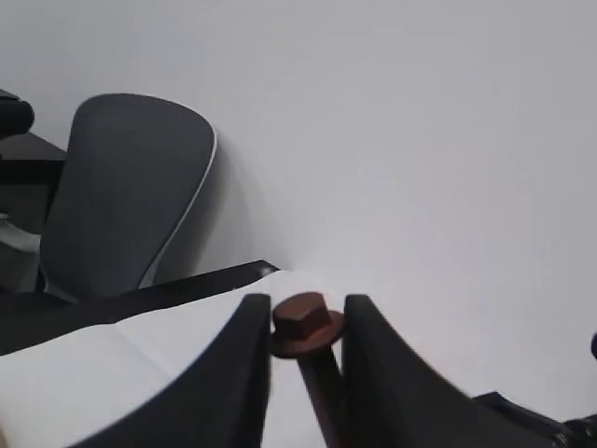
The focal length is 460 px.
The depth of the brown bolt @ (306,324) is 4.2 inches.
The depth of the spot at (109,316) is 25.0 inches.
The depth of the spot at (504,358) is 27.3 inches.
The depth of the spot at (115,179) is 41.4 inches.
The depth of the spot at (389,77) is 29.5 inches.
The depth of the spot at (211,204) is 41.1 inches.
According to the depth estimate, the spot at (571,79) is 23.9 inches from the camera.
